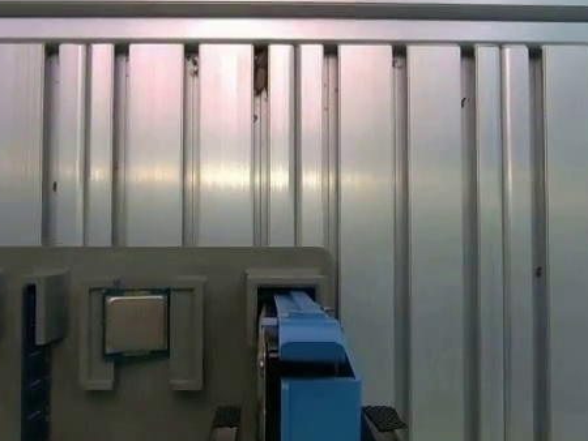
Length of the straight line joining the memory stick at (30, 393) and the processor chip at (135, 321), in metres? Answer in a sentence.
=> A string stretched from the memory stick at (30, 393) to the processor chip at (135, 321) would measure 0.062 metres.
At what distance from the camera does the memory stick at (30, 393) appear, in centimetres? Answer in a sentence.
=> The memory stick at (30, 393) has a depth from the camera of 25.4 centimetres.
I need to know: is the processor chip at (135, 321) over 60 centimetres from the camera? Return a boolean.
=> False
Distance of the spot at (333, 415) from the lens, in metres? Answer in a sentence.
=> Looking through the camera, the spot at (333, 415) is about 0.132 metres away.
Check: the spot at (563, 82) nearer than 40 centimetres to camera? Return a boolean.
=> True
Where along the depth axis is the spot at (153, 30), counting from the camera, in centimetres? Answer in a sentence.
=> The spot at (153, 30) lies at roughly 29.5 centimetres from the camera.
